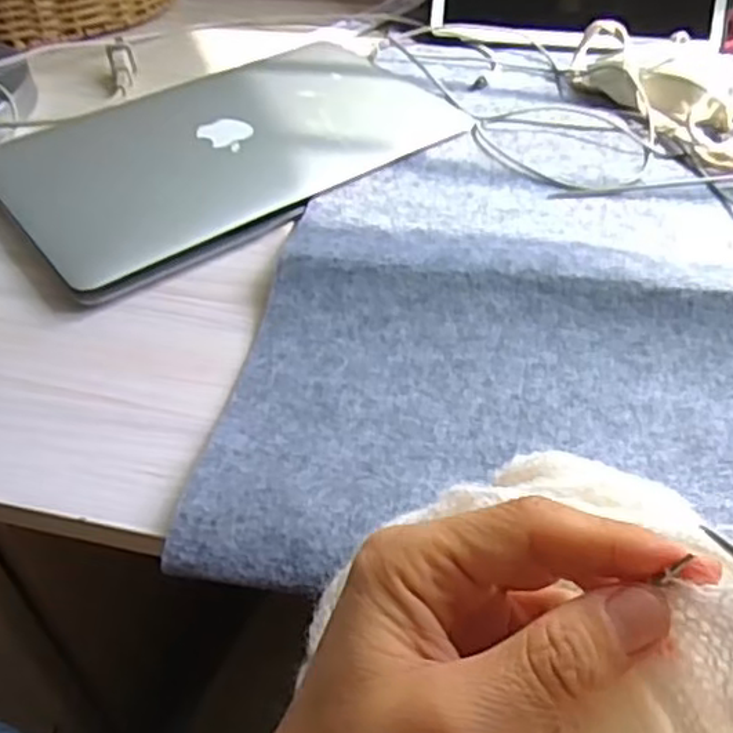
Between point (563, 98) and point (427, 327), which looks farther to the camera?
point (563, 98)

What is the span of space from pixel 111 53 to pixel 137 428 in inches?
15.87

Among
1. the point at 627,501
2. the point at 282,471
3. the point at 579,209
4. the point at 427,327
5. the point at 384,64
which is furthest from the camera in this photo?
the point at 384,64

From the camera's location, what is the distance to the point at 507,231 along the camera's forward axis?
19.72 inches

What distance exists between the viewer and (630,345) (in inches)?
16.92

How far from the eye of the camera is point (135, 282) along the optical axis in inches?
19.24

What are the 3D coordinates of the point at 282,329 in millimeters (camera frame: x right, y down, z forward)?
(-46, -20, 452)

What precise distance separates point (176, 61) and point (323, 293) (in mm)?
357

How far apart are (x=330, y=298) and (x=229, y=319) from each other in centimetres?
6.0

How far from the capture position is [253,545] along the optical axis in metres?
0.345

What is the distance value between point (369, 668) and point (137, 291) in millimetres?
346

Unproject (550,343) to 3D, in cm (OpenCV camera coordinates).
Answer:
(9.7, -1.2, 43.4)

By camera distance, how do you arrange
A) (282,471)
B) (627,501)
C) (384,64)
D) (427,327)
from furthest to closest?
(384,64) → (427,327) → (282,471) → (627,501)

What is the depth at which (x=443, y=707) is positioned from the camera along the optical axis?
173mm

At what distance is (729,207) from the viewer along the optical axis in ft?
1.700

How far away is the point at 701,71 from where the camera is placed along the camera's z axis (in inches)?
22.87

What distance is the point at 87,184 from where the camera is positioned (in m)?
0.529

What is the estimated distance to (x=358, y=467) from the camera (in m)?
0.375

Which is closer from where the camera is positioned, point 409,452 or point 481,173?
point 409,452

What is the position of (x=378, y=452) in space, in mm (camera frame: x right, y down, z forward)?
(6, 40, 384)

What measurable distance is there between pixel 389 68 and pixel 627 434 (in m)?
0.382

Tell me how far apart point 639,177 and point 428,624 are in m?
0.437
